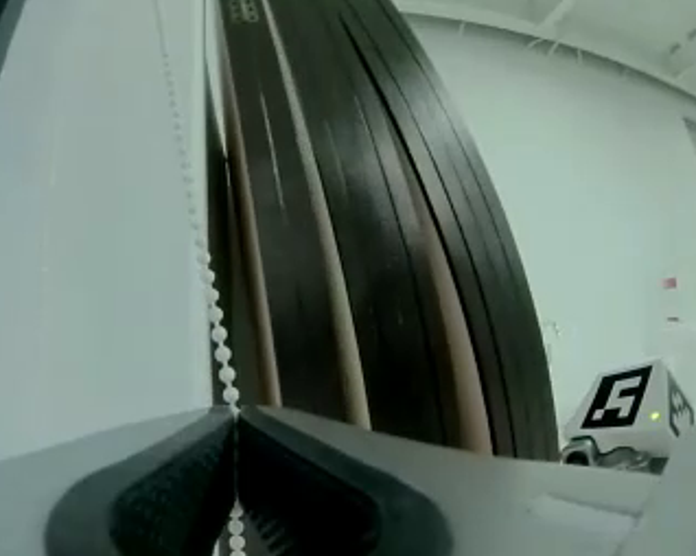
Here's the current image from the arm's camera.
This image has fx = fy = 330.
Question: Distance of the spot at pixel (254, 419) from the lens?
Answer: about 0.096 meters

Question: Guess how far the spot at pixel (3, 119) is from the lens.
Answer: about 0.193 meters

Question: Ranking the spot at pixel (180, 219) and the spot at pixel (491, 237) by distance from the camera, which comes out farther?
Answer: the spot at pixel (491, 237)

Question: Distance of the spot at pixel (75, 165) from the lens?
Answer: about 0.216 meters

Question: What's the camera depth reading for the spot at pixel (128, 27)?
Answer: about 0.241 meters

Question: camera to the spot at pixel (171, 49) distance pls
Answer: about 0.252 meters

